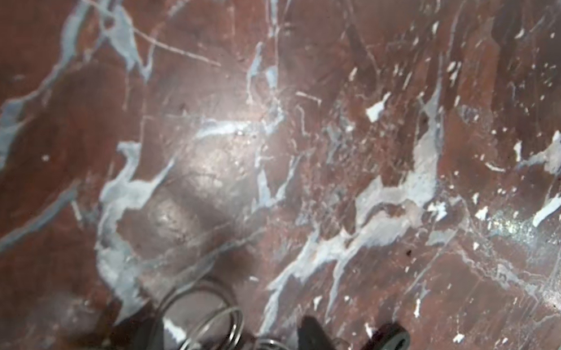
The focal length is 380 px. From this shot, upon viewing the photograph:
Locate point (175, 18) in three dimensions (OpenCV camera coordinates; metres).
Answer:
(-0.021, -0.029, 0.071)

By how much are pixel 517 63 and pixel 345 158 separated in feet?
0.27

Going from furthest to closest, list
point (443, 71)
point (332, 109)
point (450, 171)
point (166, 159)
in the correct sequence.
point (450, 171)
point (443, 71)
point (332, 109)
point (166, 159)

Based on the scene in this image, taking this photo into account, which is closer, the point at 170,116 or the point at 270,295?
the point at 170,116

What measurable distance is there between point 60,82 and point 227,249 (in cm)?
5.7

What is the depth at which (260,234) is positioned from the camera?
0.350 feet

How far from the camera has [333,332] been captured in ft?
0.48

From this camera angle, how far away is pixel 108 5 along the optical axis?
0.206 ft

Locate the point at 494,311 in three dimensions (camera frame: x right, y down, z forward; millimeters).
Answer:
(107, 64, 221)

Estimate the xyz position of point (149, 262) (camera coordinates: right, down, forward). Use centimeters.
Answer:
(-3.1, 1.9, 9.0)

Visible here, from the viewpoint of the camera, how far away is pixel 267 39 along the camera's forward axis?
0.276 ft

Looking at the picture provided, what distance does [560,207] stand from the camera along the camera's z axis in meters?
0.22

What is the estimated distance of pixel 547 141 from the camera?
183 millimetres

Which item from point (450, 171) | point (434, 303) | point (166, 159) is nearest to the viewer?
point (166, 159)

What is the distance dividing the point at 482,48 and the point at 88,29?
0.12m

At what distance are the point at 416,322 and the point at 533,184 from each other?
0.08 meters

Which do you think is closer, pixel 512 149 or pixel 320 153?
pixel 320 153

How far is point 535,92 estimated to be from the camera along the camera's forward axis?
161mm

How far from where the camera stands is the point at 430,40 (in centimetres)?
11.5

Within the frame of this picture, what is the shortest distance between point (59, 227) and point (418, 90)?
10.5 cm

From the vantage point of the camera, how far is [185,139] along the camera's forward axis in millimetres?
82

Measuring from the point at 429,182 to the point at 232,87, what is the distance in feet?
0.29
